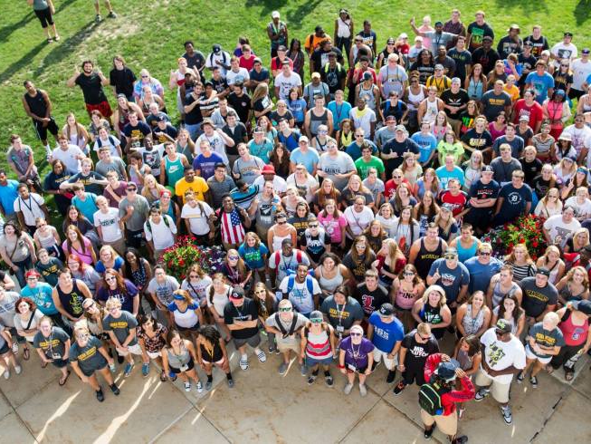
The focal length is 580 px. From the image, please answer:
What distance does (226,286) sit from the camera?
8.66 m

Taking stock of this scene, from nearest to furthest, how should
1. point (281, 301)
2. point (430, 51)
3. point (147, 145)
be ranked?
point (281, 301), point (147, 145), point (430, 51)

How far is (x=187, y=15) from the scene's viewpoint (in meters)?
18.2

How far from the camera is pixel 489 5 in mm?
17968

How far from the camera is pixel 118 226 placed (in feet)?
32.9

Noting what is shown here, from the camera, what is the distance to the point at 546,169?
32.2 feet

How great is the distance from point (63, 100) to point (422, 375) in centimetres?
1212

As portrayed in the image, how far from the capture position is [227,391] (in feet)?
29.2

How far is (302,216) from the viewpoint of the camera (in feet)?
31.3

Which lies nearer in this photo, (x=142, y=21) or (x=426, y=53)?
(x=426, y=53)

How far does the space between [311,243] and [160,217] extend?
255 cm

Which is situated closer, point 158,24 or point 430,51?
point 430,51

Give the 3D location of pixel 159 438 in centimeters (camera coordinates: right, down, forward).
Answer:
(-195, 310, 836)

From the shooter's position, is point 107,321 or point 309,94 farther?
point 309,94

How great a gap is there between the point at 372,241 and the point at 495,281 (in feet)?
6.35

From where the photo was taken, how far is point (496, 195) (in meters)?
9.88

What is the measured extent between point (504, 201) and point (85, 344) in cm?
699

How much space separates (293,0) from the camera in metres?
18.6

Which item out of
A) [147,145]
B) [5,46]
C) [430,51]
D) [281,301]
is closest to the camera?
[281,301]

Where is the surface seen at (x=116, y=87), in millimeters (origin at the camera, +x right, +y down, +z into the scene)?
(-4254, -3191, 13847)

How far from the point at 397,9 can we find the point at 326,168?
9628mm

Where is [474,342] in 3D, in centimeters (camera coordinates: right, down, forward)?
(245, 165, 791)

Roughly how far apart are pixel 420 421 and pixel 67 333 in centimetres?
562
